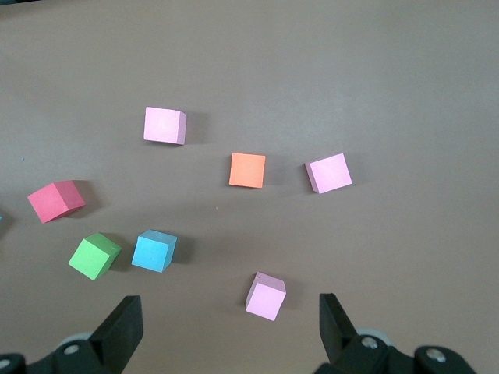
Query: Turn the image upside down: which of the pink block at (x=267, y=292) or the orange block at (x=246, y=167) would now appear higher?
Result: The pink block
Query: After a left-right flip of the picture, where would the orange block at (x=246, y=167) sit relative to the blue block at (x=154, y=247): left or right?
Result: Left
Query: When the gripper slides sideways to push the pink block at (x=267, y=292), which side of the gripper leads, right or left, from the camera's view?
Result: Right
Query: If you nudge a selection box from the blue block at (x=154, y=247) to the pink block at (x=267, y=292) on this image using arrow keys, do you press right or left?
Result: Right
